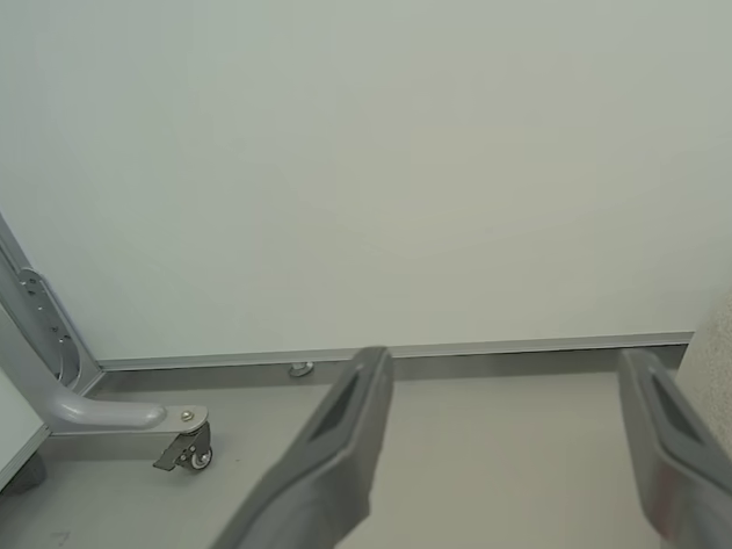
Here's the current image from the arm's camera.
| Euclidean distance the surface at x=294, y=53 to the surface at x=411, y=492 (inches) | 19.8 |
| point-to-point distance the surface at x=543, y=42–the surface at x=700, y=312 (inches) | 15.2 |
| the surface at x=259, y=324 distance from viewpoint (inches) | 32.5 |
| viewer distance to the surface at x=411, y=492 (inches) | 26.1 |
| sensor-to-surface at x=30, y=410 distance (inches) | 30.9 |
